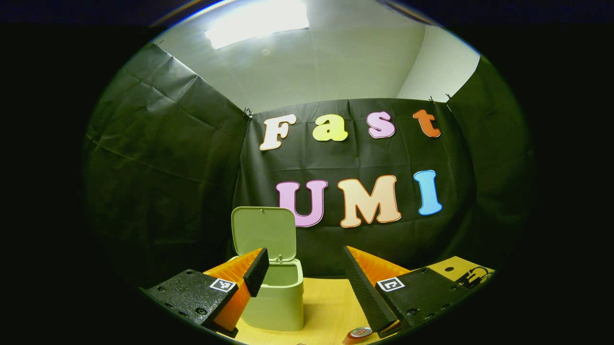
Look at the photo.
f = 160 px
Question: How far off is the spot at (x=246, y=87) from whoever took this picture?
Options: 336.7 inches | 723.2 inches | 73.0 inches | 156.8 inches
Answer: 73.0 inches

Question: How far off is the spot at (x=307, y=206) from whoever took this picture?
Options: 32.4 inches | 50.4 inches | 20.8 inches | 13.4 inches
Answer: 32.4 inches

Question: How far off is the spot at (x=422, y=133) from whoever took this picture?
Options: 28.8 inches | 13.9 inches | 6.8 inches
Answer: 28.8 inches

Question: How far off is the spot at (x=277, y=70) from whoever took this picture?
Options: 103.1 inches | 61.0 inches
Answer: 61.0 inches

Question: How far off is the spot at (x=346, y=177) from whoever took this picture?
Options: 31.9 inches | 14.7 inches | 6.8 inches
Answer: 31.9 inches

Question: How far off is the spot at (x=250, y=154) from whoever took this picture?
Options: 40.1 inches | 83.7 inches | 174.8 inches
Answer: 40.1 inches

